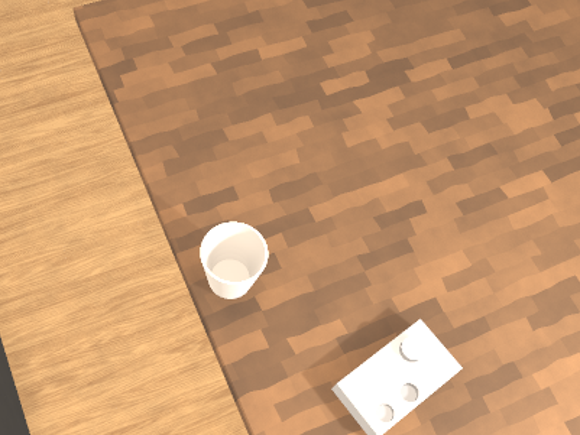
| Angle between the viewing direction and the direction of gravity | 27 degrees |
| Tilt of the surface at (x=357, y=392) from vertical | 89 degrees |
